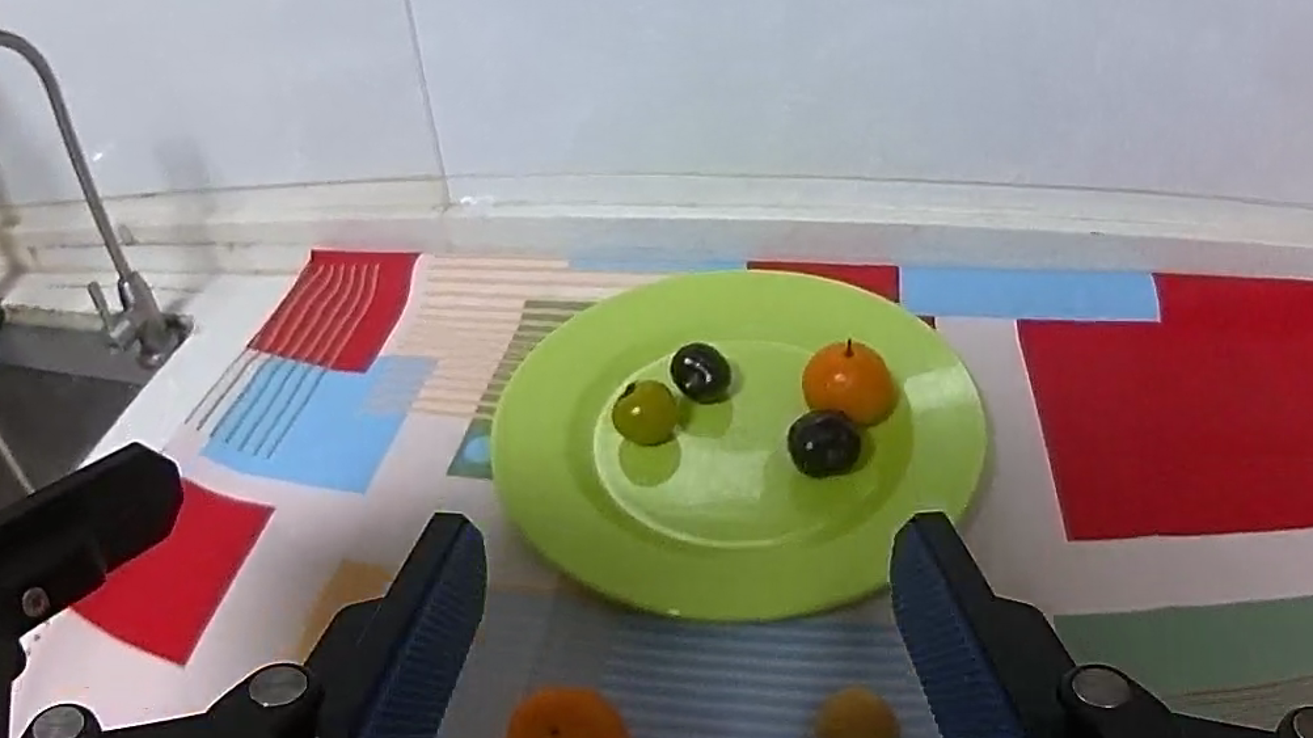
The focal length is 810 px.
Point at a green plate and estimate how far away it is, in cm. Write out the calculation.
Pixel: (743, 517)
Edge pixels: (490, 446), (989, 446)
Span in the image = 989 - 490 = 499 px
Actual span ≈ 21.8 cm
Distance = focal length × actual span / span in the image = 810 × 21.8 / 499 = 35.4 cm
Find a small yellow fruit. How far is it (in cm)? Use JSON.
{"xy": [857, 726], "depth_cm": 22.8}
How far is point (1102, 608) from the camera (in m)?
0.27
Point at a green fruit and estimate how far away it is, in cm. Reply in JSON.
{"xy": [647, 413], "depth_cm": 35.4}
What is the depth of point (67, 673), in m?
0.25
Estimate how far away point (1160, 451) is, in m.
0.34
